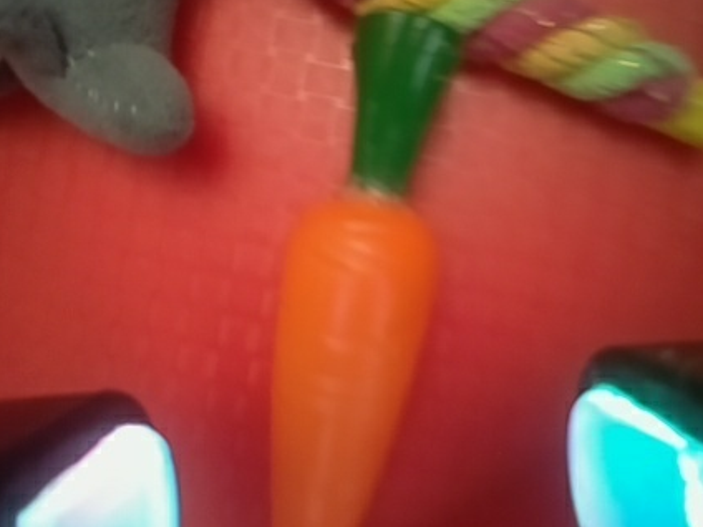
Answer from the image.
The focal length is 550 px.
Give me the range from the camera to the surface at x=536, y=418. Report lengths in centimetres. 12 centimetres
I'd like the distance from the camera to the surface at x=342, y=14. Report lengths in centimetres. 12 centimetres
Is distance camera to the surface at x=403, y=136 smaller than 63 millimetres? no
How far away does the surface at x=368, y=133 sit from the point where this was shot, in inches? 4 inches
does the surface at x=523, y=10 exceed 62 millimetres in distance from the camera yes
